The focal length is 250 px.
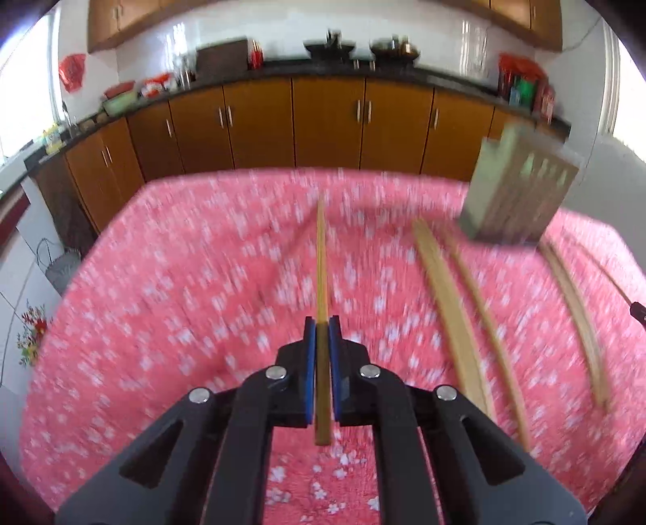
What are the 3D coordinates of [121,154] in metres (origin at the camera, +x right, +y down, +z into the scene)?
(-1.316, -0.716, 1.112)

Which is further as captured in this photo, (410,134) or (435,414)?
(410,134)

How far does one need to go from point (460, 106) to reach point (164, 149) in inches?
71.94

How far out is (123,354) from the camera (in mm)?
146

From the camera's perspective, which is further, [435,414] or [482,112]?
[482,112]

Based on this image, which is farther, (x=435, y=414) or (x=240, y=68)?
(x=240, y=68)

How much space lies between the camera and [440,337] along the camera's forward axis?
170 mm

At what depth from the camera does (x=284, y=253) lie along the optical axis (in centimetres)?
23.0

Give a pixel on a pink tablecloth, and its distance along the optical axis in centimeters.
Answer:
(170,291), 19.4 centimeters

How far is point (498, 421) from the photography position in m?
0.116

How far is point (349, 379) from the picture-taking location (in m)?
0.078

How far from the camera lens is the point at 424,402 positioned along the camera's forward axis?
6.8 cm

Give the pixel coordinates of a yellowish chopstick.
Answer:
(321, 258)

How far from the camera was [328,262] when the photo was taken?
223mm

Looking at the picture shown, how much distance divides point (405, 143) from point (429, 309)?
4.408ft

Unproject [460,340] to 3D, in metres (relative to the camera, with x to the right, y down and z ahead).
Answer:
(0.108, 0.059, 0.164)

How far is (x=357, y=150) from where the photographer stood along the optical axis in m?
1.304

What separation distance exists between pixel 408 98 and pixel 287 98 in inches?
25.30

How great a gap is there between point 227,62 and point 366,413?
202.8 cm
